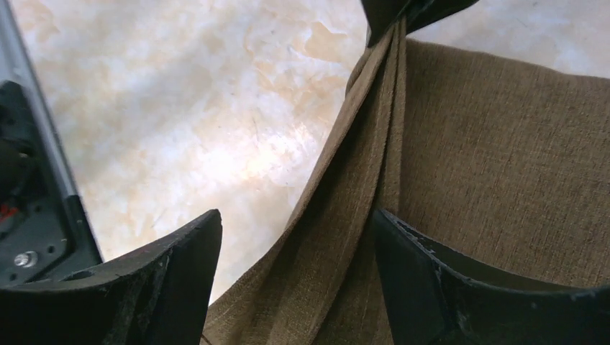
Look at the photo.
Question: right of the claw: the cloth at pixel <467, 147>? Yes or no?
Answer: yes

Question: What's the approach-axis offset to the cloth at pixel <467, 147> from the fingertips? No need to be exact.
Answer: 5 cm

